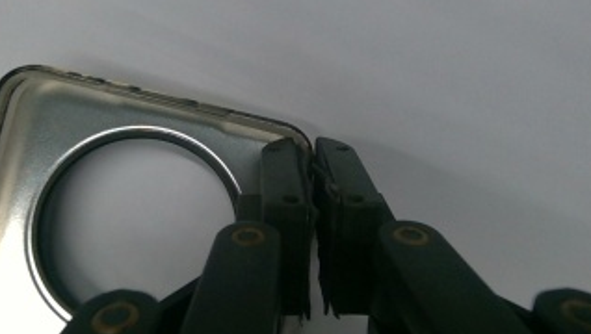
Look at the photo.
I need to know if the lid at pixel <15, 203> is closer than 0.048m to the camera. no
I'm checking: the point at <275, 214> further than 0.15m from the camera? no
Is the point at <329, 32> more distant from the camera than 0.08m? yes
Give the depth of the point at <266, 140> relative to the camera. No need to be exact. 0.10m
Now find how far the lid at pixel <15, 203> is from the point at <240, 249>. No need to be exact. 0.06m
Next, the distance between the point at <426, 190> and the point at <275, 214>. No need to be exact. 0.06m
